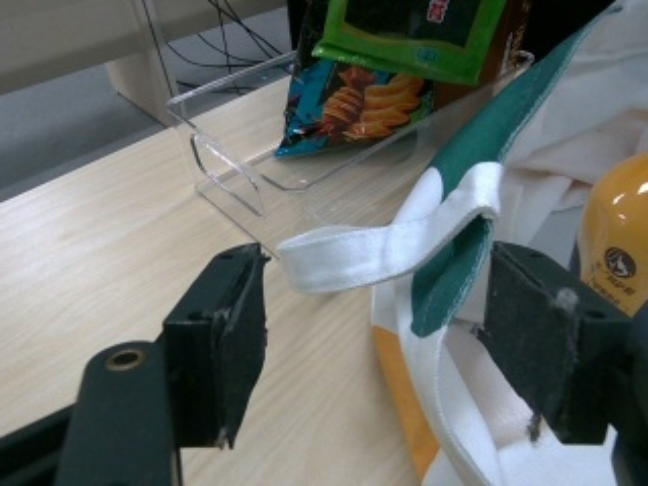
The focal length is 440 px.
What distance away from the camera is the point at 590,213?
15.7cm

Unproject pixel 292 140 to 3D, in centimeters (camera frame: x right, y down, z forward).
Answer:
(-2.6, -8.8, 37.9)

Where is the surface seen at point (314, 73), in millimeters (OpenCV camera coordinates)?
(-7, -128, 332)

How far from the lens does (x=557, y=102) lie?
26.5 centimetres

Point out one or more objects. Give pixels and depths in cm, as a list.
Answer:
- blue snack bag (359, 96): 34.0 cm

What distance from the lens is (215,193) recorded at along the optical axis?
0.37 metres

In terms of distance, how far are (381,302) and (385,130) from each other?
0.622 feet

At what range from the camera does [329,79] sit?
1.088ft

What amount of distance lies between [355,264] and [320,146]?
23.4 centimetres

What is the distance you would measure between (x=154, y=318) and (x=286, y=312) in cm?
8.3

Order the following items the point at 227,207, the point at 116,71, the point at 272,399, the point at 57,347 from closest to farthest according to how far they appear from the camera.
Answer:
the point at 272,399
the point at 57,347
the point at 227,207
the point at 116,71

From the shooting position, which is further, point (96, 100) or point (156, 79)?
point (96, 100)

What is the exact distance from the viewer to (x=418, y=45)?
11.33 inches

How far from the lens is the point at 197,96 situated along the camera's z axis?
0.34m

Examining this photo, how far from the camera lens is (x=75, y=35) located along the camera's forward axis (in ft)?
4.32

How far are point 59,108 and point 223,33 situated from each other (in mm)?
774

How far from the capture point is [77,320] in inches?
11.19
